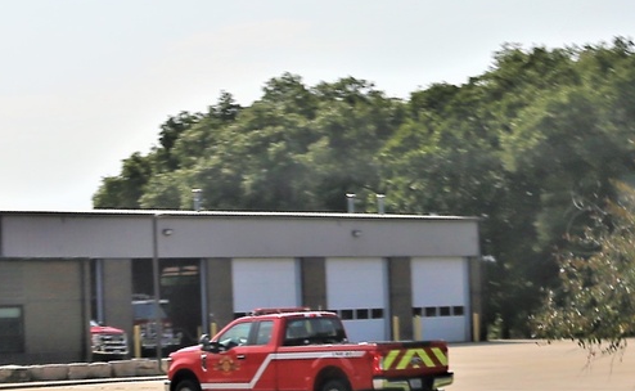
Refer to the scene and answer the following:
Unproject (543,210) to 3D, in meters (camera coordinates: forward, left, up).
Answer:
(73.14, -11.27, -0.73)

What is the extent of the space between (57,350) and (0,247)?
4556 millimetres

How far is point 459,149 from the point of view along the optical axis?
7927cm

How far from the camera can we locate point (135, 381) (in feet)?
149

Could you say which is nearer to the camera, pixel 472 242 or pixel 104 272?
pixel 104 272

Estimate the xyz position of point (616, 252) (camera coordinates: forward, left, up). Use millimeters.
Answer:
(16851, -3450, -659)

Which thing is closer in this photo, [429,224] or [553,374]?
[553,374]

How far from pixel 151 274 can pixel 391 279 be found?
480 inches

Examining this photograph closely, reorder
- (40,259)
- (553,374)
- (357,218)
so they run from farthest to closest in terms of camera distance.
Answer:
(357,218), (40,259), (553,374)

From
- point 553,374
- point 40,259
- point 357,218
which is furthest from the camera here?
point 357,218

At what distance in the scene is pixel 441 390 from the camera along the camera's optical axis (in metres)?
25.4

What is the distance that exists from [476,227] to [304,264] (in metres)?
10.5

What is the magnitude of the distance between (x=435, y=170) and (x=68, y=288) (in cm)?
2867

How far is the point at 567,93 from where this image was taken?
7256cm

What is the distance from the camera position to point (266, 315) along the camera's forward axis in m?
28.1

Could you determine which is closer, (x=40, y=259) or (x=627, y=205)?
(x=627, y=205)

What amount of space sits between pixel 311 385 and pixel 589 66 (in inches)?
2069

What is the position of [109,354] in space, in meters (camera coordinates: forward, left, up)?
(57.30, 8.04, -6.16)

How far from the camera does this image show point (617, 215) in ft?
57.2

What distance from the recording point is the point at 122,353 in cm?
5747

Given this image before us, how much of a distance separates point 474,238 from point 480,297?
3034mm

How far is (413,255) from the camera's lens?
68693 millimetres

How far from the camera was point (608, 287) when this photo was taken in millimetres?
16643
